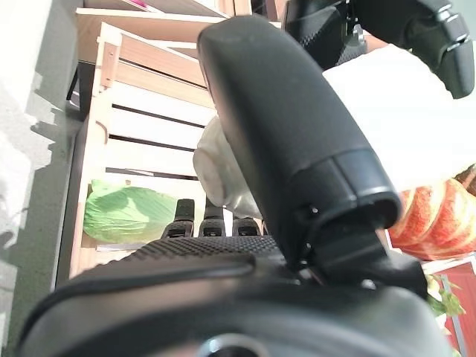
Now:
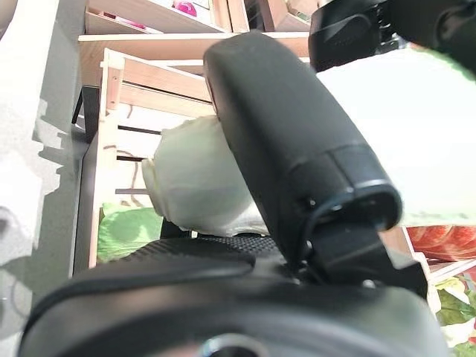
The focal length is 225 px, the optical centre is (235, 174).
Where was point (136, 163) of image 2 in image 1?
[129, 144]
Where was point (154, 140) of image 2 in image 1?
[148, 122]
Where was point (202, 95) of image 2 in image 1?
[200, 80]
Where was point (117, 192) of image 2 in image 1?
[107, 170]
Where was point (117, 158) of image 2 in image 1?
[109, 136]
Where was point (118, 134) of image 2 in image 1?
[112, 113]
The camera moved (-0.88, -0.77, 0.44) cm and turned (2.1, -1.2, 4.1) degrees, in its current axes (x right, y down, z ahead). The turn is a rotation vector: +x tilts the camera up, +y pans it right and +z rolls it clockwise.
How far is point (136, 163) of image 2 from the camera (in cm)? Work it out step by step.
Same point in image 1: (129, 144)
Lens distortion: small
Corrected for the turn = (129, 144) rotated by (-2.1, 1.2, -4.1) degrees = (134, 160)
Shift in y = 160 - 163 = -3 px, too small to triangulate
Estimated depth ≈ 48.8 cm
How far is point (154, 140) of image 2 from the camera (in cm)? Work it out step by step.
Same point in image 1: (148, 122)
Lens distortion: small
Corrected for the turn = (148, 122) rotated by (-2.1, 1.2, -4.1) degrees = (151, 137)
Shift in x = 151 - 154 = -3 px, too small to triangulate
Estimated depth ≈ 52.5 cm
